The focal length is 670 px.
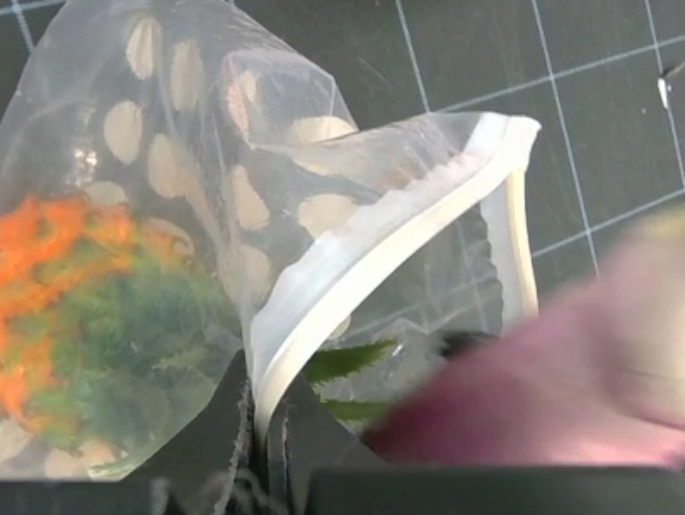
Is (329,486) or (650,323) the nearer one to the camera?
(329,486)

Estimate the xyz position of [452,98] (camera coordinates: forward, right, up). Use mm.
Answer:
(429, 67, 99)

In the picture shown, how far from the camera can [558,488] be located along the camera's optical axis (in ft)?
0.11

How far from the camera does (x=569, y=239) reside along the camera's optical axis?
0.47m

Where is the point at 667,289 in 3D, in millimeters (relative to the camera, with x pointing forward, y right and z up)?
(93, 43, -4)

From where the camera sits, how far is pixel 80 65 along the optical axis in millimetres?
317

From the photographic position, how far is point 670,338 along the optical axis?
93 millimetres

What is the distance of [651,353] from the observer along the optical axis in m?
0.10

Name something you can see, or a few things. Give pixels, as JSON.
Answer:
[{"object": "zipper", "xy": [391, 222]}, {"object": "zip-top bag", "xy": [229, 128]}]

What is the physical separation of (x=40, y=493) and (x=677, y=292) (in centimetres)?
8.5

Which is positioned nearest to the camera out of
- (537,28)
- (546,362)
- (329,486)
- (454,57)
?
(329,486)

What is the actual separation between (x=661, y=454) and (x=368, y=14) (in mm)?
345

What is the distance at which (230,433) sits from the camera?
94 mm

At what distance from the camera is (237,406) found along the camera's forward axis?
10.7cm

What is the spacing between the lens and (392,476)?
0.112ft

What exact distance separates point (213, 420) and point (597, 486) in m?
0.07

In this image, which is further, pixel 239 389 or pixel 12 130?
pixel 12 130
